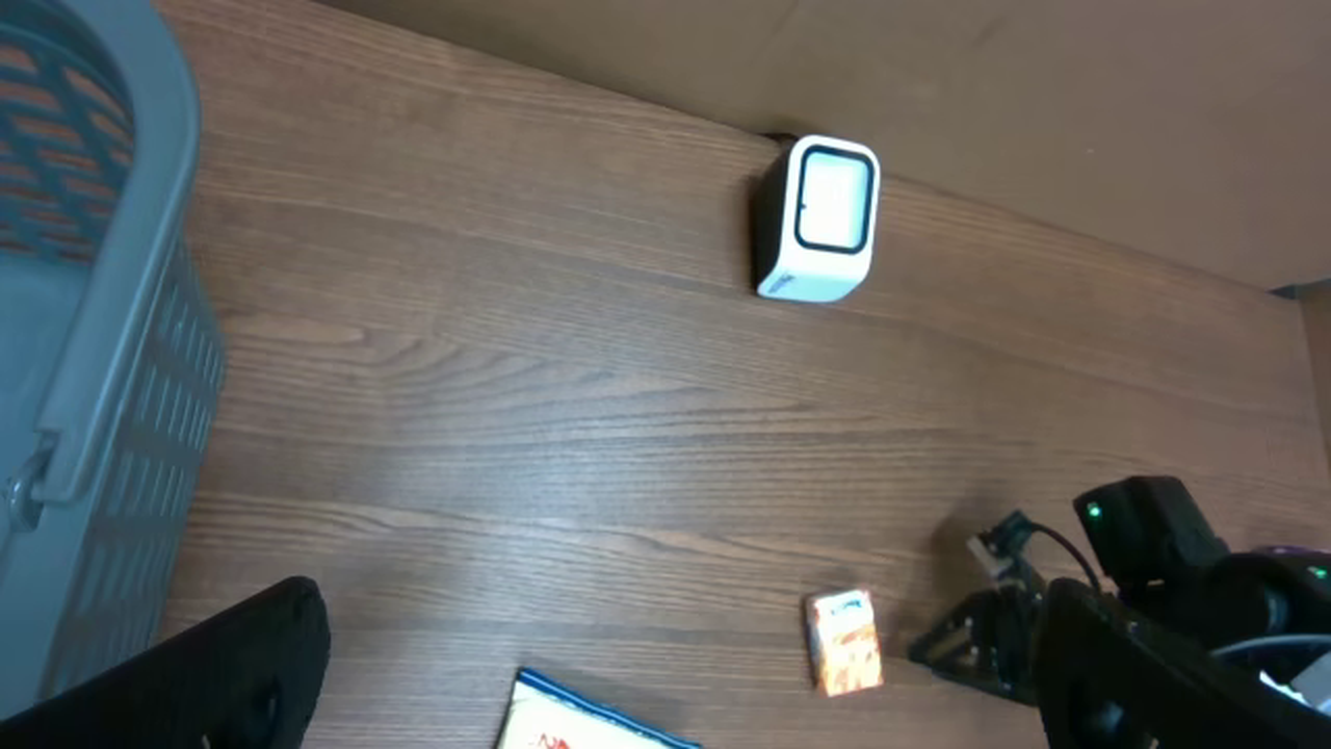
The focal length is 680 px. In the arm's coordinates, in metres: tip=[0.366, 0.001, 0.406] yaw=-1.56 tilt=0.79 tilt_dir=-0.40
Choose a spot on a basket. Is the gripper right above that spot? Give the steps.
Basket: at (109, 323)
Where the gripper would land: (443, 559)
Error right in the image ≈ -0.122 m
Error up in the image ≈ 0.072 m
Image right, in the arm's axes = (cos(yaw), sin(yaw)) = (cos(-1.56), sin(-1.56)) = (0.011, -1.000)
Image up, in the arm's axes = (-sin(yaw), cos(yaw)) = (1.000, 0.011)
Move = error right · image right + error up · image up = -0.122 · (0.011, -1.000) + 0.072 · (1.000, 0.011) = (0.071, 0.123) m
New position = tip + move = (0.366, 0.001) + (0.071, 0.123) = (0.437, 0.124) m
Length of the move = √(0.071² + 0.123²) = 0.142 m
Lined up (within 0.02 m)? 0.142 ≥ 0.02, so no
